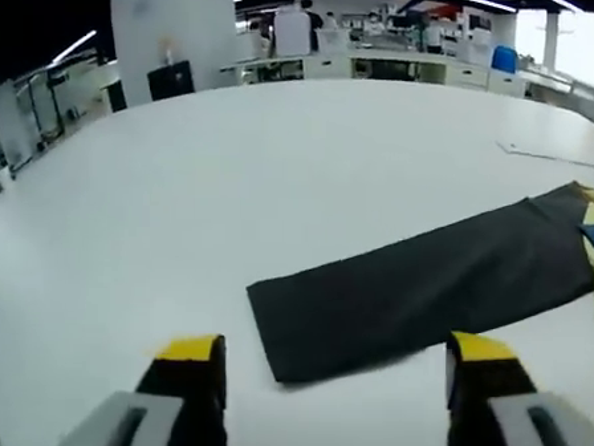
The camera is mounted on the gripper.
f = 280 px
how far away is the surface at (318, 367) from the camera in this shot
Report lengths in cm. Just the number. 15.6
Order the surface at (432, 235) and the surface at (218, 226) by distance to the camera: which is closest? surface at (432, 235)
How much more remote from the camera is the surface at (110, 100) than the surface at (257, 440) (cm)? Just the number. 233.7
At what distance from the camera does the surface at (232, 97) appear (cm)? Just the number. 83.0
